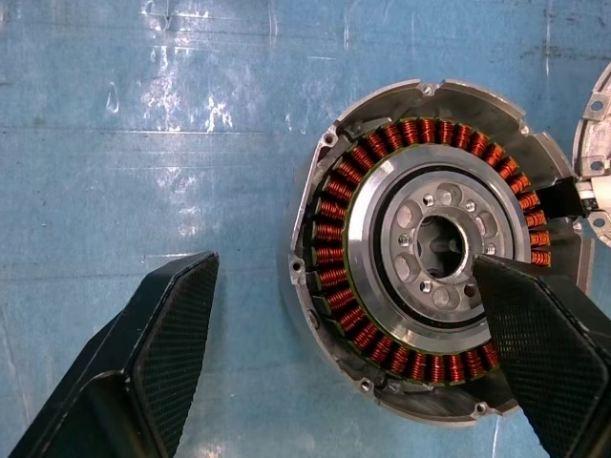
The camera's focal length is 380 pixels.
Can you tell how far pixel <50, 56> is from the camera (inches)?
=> I'd say 4.6 in.
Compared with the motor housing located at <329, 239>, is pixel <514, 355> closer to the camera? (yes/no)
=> Yes
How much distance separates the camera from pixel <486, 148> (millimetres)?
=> I'd say 120 mm.
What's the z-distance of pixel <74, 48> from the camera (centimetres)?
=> Roughly 11.8 cm from the viewpoint.
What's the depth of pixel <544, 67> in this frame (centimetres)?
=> About 16.3 cm.
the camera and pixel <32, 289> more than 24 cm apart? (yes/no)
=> No
